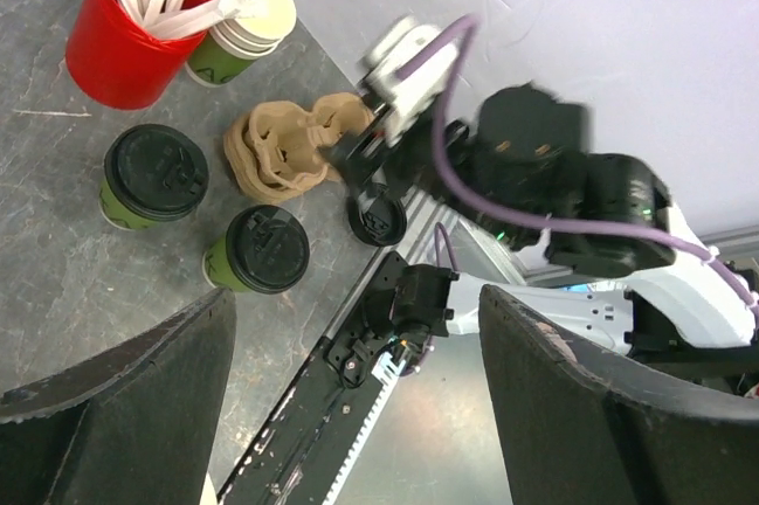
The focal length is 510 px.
Verify: width of the black lid at <154, 160> > 19 centimeters? (Y/N)
=> N
Please give distance of the cup at <124, 64> from the black lid at <154, 160>. (in centimeters) Number only.
=> 11.0
Find the depth of the cup at <124, 64>. (in centimeters) Number only.
=> 47.9
the depth at the black lid at <154, 160> in centimeters? Number only.
=> 44.7
